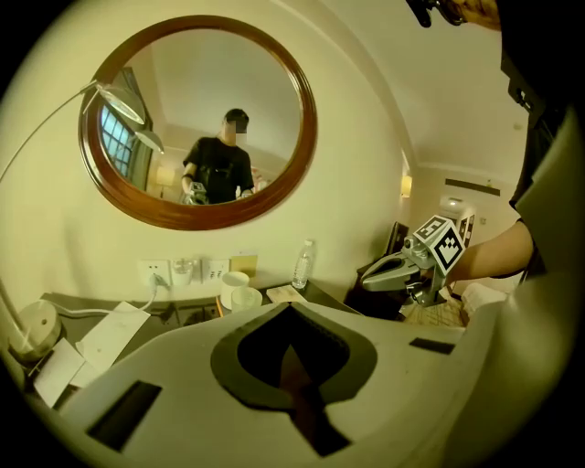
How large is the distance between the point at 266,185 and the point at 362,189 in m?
0.752

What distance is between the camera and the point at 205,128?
0.299 m

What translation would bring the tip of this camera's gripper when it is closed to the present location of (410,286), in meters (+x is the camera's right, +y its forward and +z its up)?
(0.205, 0.074, -0.042)

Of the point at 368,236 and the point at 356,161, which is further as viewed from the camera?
the point at 368,236

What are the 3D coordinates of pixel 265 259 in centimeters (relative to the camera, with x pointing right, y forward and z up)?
(-8.9, 53.3, -10.7)

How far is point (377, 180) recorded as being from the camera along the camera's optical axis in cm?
102.0

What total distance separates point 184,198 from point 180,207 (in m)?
0.028

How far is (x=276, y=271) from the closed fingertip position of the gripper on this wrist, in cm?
48.9

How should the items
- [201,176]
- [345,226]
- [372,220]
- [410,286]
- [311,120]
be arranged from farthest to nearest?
[372,220] > [345,226] > [311,120] > [201,176] > [410,286]

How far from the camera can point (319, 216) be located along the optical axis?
663 mm

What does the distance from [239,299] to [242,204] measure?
283mm

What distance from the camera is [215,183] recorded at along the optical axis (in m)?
0.356

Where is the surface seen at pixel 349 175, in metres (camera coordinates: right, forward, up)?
(0.365, 0.748, 0.333)

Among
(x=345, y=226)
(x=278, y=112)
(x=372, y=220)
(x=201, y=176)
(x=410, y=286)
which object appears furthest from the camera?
(x=372, y=220)

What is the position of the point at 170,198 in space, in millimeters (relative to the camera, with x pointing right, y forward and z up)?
(-307, 292, 87)

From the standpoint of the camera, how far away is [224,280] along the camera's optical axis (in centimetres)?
36.9

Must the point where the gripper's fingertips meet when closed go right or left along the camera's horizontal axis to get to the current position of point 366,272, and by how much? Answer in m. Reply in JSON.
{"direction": "right", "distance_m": 0.150}

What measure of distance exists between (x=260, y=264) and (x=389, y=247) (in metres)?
1.259

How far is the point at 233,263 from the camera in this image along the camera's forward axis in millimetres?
457

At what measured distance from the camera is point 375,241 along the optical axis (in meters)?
1.311

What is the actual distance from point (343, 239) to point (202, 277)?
793mm

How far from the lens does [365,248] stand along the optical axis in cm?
116.1

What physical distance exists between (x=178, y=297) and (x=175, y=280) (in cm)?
11.4

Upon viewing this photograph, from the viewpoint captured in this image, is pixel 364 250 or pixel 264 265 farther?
pixel 364 250

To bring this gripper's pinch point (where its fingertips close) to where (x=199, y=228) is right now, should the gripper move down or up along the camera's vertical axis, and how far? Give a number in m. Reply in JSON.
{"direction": "up", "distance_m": 0.062}

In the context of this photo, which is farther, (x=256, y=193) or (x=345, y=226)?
(x=345, y=226)

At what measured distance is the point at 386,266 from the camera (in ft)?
0.803
